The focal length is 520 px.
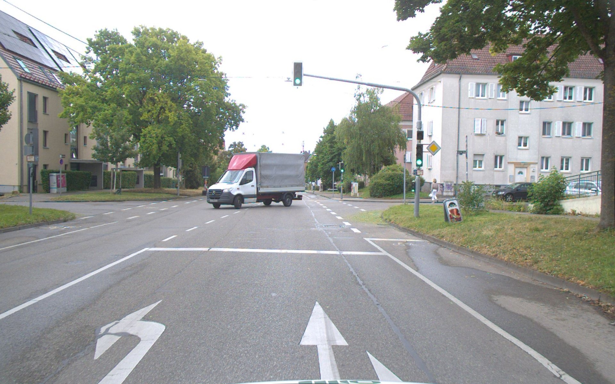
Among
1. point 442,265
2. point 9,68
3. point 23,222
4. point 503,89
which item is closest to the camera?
point 442,265

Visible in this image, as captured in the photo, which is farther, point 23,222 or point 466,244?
point 23,222

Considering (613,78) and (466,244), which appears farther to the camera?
(613,78)

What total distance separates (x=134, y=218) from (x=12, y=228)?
6.15m

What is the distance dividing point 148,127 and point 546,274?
141 ft

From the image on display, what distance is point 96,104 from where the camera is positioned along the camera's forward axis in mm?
41787

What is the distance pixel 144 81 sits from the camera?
4186 cm

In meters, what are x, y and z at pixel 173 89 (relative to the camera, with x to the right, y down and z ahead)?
(-12.32, -8.40, 45.78)

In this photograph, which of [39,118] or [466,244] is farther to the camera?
[39,118]

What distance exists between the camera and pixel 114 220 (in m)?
21.1

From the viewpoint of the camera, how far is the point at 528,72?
13.4 metres

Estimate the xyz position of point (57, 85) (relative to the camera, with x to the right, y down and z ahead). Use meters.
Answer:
(-22.97, -8.85, 46.63)

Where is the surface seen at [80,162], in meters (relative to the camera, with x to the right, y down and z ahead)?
(-22.50, -2.43, 50.15)

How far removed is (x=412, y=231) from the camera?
60.1 ft

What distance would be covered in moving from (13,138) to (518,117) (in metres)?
41.2

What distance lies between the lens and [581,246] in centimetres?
981

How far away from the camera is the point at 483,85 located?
44.7 meters

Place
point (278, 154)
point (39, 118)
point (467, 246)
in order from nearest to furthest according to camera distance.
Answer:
point (467, 246)
point (278, 154)
point (39, 118)

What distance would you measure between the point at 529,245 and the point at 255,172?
69.3 feet

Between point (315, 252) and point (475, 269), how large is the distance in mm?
3642

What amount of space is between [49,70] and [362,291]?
4970cm

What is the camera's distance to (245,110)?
51818 millimetres

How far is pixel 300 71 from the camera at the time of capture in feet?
66.6
